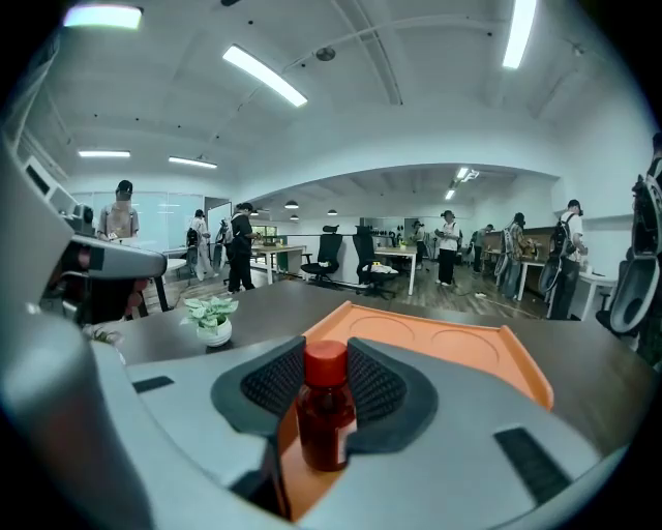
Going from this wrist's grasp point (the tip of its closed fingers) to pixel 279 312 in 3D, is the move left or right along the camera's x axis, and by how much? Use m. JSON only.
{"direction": "left", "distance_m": 0.125}

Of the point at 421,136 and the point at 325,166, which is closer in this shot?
the point at 421,136

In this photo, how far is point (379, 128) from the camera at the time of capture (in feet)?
7.06

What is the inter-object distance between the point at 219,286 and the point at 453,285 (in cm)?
494.3

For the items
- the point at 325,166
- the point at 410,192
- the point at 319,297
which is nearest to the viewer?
the point at 319,297

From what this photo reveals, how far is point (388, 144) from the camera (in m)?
2.15

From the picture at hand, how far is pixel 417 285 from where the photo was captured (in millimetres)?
3002

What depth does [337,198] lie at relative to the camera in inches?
208.53

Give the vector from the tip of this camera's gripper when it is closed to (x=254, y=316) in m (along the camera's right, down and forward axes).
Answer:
(-0.183, 0.086, 0.258)

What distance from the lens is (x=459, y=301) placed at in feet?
6.77

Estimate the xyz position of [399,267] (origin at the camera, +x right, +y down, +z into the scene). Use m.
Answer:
(1.811, 0.157, 3.831)

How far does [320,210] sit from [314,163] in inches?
108.46

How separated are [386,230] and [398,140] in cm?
302.0

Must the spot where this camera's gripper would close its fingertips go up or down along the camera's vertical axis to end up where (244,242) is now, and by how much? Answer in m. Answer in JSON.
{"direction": "up", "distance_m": 0.329}

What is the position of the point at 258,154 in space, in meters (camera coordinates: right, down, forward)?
(-2.056, -3.076, 3.768)

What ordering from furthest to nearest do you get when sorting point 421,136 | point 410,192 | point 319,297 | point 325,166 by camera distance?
point 410,192 > point 325,166 > point 421,136 > point 319,297

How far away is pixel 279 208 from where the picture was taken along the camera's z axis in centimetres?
587.2

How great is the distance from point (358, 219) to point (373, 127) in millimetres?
3051

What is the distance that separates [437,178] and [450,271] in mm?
2703

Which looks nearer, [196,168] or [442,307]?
[442,307]

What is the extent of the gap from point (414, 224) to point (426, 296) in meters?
2.69

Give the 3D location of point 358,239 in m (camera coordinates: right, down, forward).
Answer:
(0.436, -0.331, 2.327)

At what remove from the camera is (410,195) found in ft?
13.72

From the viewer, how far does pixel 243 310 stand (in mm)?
391

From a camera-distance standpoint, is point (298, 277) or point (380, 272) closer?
point (380, 272)

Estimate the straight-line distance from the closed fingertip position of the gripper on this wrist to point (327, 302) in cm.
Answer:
36.2

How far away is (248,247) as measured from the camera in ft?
7.21
